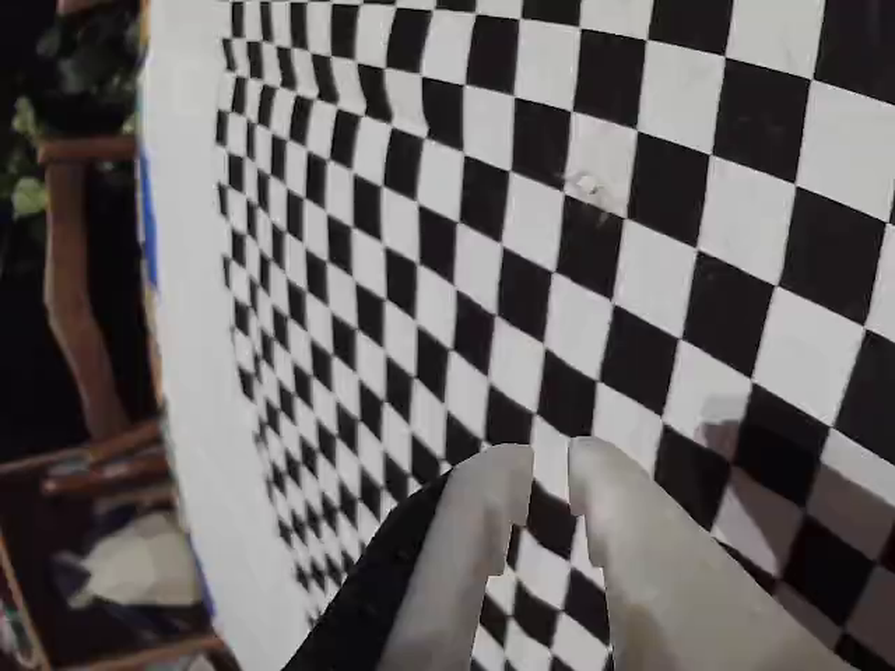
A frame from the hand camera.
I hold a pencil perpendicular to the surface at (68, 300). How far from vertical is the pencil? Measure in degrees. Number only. 89
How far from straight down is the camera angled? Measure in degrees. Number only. 58
